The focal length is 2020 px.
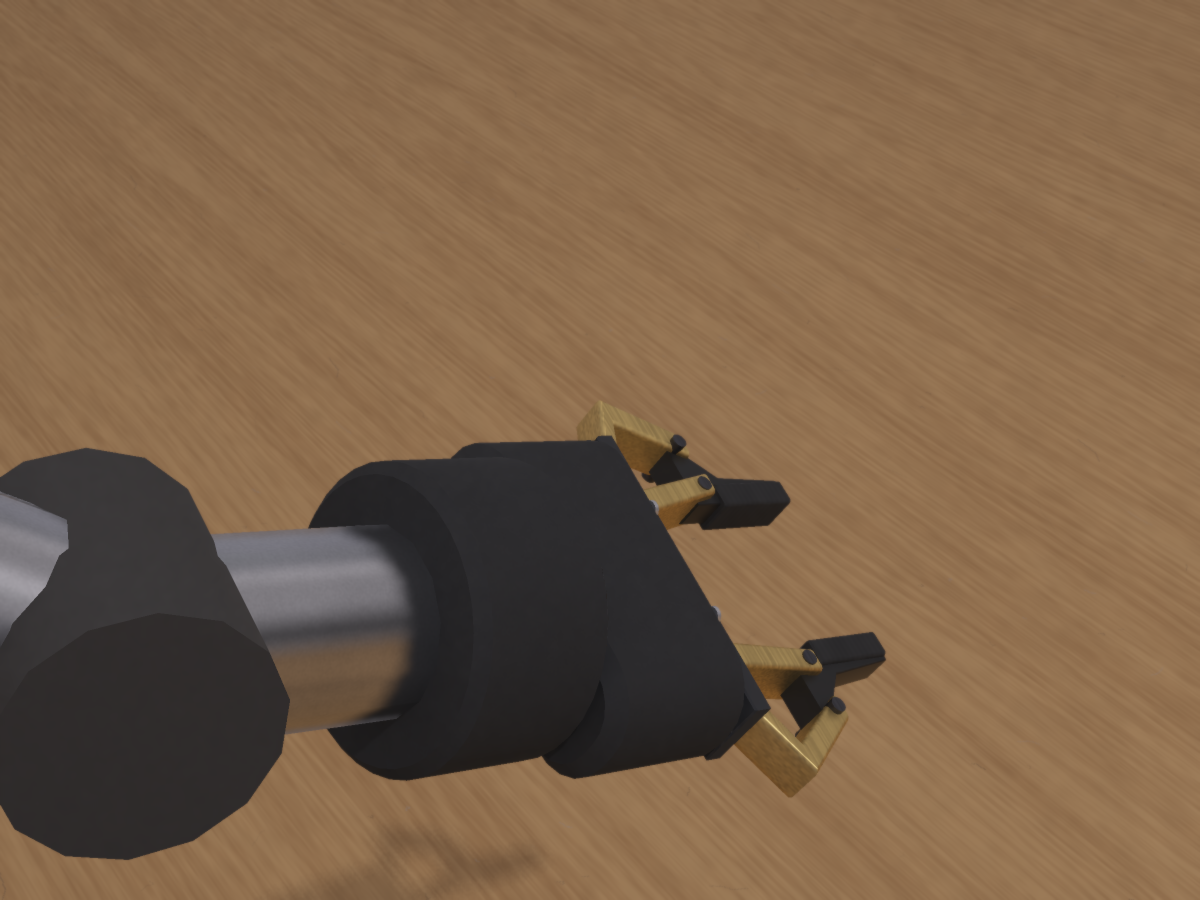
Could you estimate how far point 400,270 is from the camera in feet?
4.751

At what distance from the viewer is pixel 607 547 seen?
1.630ft

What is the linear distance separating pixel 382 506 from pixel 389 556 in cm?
1.9

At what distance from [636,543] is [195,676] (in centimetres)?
14.6

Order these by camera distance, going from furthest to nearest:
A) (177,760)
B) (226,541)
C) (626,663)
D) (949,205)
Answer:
(949,205) > (626,663) > (226,541) > (177,760)

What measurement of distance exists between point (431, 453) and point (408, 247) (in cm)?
28.5

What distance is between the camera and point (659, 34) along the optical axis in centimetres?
185.0

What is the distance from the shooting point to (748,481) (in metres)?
0.576

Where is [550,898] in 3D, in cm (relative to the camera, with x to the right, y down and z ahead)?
(-2.3, 20.4, 91.9)

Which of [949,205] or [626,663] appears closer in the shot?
[626,663]

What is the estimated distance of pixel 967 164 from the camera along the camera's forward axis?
160.7cm

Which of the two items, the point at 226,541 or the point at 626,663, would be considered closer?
the point at 226,541

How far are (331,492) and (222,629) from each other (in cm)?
9.4

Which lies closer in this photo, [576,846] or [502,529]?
[502,529]

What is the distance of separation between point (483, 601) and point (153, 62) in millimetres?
1448

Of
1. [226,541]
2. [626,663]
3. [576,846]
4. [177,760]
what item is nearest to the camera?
[177,760]

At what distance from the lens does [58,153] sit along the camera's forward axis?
1620 millimetres

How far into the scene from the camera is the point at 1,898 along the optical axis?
0.918m

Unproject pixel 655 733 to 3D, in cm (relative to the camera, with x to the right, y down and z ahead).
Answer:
(1.3, 6.7, 47.8)

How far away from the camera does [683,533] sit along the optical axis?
3.831ft

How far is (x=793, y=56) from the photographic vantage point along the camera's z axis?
5.920ft

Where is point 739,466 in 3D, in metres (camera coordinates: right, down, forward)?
(0.085, 0.010, 1.229)

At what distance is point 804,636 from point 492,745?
64.5 cm
